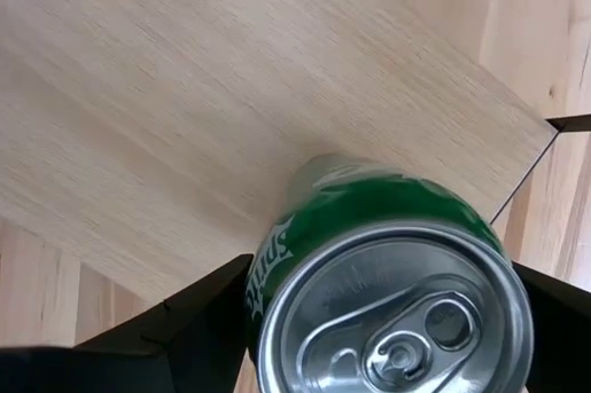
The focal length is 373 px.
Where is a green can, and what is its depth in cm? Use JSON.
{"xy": [372, 229], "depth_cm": 6.6}
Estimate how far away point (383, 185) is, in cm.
7.5
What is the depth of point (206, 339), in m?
0.07
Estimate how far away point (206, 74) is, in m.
0.18
